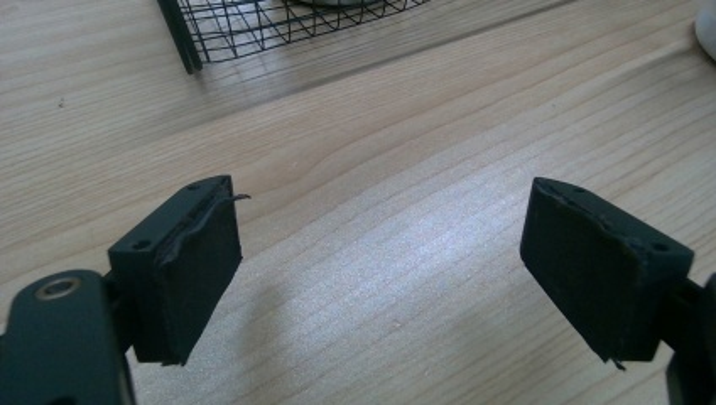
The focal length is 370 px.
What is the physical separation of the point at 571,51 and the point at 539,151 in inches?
2.96

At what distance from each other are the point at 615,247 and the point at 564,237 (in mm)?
14

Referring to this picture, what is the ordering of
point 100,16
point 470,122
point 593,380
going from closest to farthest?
point 593,380, point 470,122, point 100,16

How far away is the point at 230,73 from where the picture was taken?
0.577 feet

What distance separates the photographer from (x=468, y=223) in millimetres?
136

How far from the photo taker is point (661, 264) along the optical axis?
0.063 meters

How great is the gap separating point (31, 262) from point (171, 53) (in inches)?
4.46

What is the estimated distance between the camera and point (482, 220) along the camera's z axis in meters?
0.137

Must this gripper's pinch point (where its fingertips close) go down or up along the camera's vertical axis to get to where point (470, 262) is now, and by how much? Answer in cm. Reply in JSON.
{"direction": "down", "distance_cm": 1.9}

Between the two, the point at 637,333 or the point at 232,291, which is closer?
the point at 637,333

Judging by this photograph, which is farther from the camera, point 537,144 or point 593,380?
point 537,144

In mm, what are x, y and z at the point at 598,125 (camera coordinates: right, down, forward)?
(108, -35, 164)

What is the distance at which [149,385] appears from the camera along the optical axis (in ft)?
0.349

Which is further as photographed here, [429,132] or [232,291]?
[429,132]

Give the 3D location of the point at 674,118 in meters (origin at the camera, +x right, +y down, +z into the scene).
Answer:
(0.145, -0.038, 0.167)

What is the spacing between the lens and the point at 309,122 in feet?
0.527

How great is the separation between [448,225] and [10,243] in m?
0.156

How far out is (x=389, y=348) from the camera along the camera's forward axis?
11.3cm

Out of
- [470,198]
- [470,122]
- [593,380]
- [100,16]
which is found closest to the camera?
[593,380]

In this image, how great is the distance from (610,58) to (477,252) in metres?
0.140

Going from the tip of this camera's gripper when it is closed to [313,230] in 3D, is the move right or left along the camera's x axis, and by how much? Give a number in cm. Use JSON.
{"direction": "left", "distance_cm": 2.6}

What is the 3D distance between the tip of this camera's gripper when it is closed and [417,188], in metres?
0.036

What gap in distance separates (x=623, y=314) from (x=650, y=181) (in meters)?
0.110

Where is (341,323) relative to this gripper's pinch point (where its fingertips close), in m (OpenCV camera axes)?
(-0.015, 0.037, 0.005)

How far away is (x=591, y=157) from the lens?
0.154 meters

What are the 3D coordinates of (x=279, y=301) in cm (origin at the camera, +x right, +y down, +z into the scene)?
(-2.6, 3.2, 12.0)

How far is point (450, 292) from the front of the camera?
0.123m
